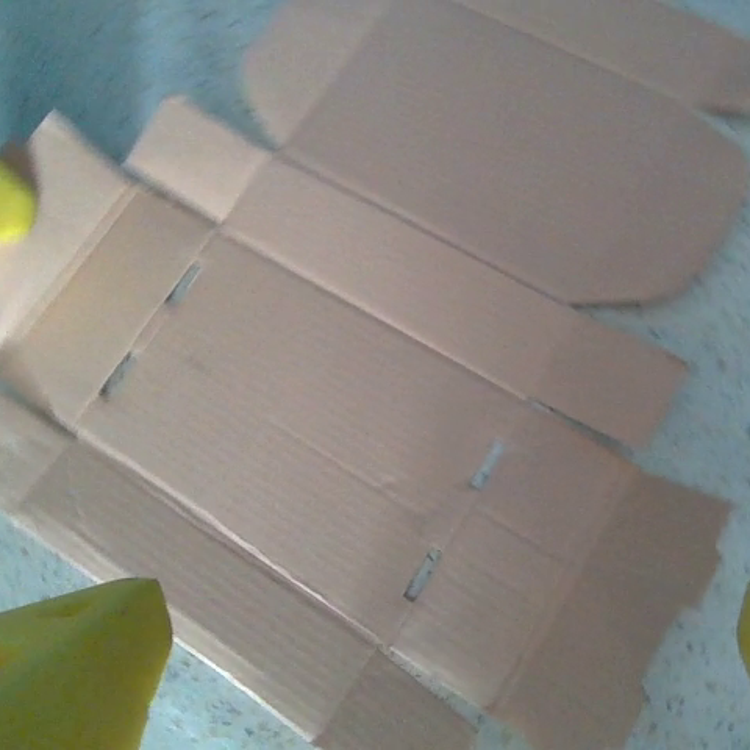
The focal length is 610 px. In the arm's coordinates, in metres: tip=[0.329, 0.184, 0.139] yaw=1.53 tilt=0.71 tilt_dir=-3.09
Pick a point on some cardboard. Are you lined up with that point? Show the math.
Cardboard: pixel (522, 152)
Spot straight below the gripper: (479, 567)
Error right in the image: about 0.021 m
Error up in the image: about 0.165 m
Image right, in the arm's axes = (cos(yaw), sin(yaw)) = (cos(1.53), sin(1.53)) = (0.041, 0.999)
Image up, in the arm's axes = (-sin(yaw), cos(yaw)) = (-0.999, 0.041)
Move = error right * image right + error up * image up = 0.021 * (0.041, 0.999) + 0.165 * (-0.999, 0.041) = (-0.164, 0.028) m
Goal = tip + move = (0.329, 0.184) + (-0.164, 0.028) = (0.165, 0.212) m
Length of the move = sqrt((-0.164)^2 + 0.028^2) = 0.166 m
Lined up (within 0.02 m)? 0.166 >= 0.02, so no
